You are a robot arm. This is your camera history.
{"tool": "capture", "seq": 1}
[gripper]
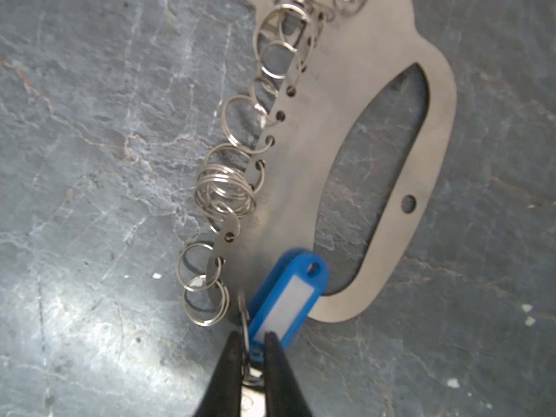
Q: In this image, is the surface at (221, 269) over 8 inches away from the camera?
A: nope
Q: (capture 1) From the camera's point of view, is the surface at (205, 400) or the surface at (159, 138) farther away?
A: the surface at (159, 138)
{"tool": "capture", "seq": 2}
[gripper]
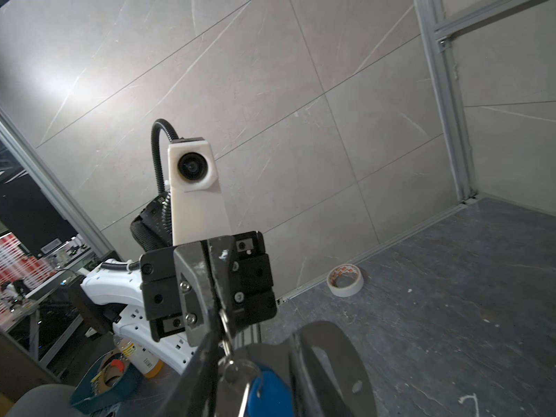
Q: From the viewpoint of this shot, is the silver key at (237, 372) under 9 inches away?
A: yep
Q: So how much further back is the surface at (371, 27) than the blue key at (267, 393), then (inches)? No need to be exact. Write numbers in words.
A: twenty inches
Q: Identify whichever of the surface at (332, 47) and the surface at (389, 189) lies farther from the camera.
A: the surface at (389, 189)
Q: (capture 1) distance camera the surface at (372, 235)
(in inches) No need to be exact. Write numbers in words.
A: four inches
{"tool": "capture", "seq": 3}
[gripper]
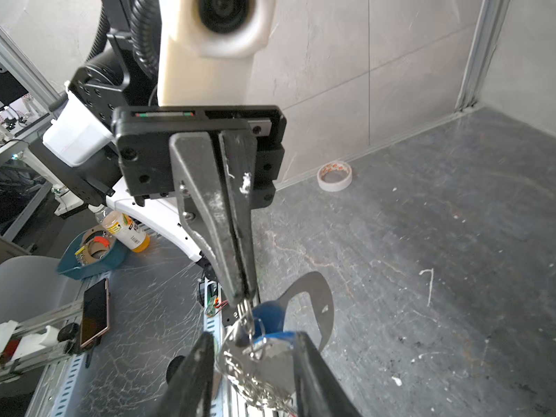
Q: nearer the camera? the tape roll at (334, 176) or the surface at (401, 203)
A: the surface at (401, 203)
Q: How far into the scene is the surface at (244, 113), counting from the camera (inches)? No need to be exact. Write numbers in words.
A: six inches
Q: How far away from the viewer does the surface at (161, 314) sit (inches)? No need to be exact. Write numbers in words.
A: twenty-two inches
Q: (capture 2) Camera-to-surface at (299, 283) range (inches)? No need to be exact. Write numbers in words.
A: thirty-one inches
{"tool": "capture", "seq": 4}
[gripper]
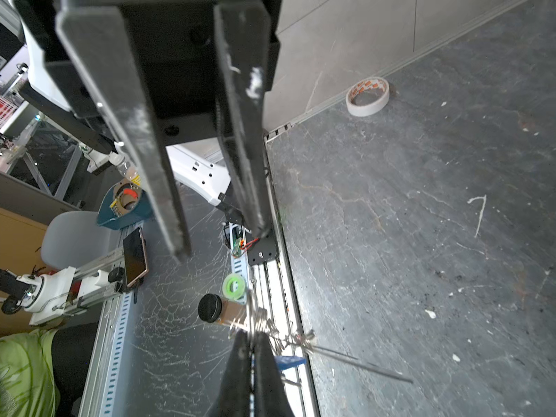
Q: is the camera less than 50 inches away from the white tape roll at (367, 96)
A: yep
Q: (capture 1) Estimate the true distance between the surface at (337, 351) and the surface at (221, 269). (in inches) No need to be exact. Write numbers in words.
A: three inches
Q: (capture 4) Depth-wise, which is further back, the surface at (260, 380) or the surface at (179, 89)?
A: the surface at (179, 89)
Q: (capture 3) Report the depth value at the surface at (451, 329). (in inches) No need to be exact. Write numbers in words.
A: sixteen inches
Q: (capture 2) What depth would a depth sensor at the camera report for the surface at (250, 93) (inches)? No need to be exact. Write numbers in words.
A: twenty-four inches
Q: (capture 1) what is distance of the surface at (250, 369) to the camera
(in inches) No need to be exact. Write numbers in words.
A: three inches
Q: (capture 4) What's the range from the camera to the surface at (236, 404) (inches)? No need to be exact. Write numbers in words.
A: two inches
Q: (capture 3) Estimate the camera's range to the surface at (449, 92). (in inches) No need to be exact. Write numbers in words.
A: twenty-nine inches
